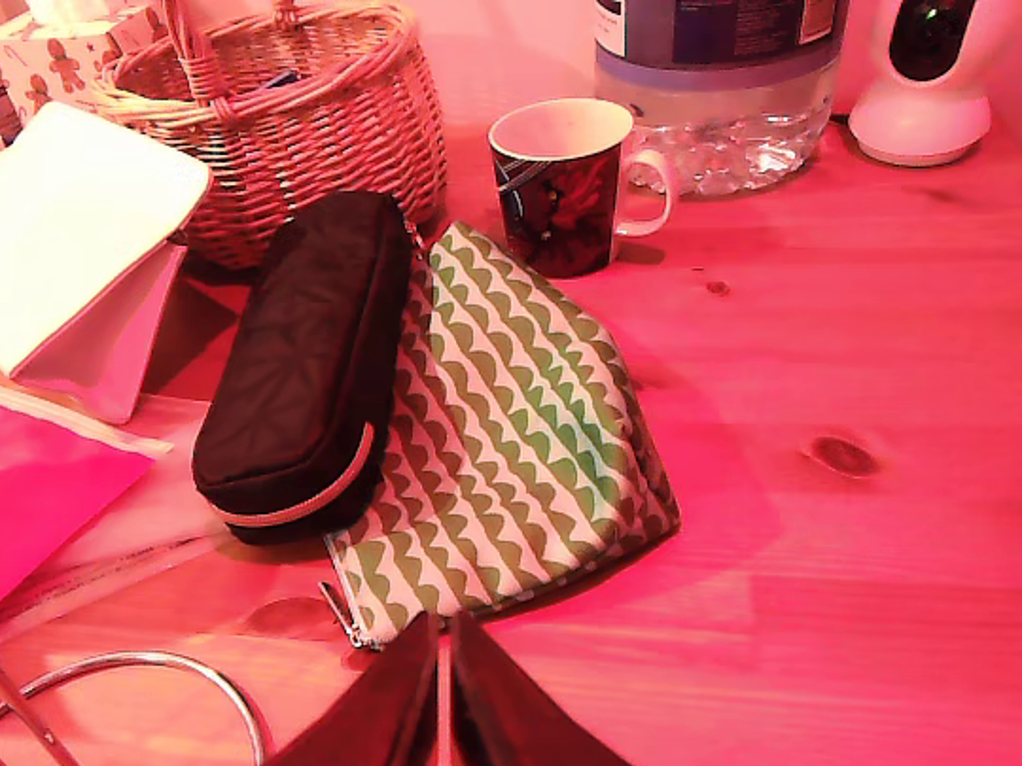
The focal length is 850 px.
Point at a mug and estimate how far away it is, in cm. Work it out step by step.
Location: (561, 165)
Edges: (501, 199), (672, 168)
Span in the image = √((672 - 501)² + (199 - 168)²) = 174 px
Real span ≈ 9.7 cm
Depth = focal length × real span / span in the image = 850 × 9.7 / 174 = 47.4 cm
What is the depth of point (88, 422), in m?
0.468
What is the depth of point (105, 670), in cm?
35.3
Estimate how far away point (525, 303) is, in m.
0.418
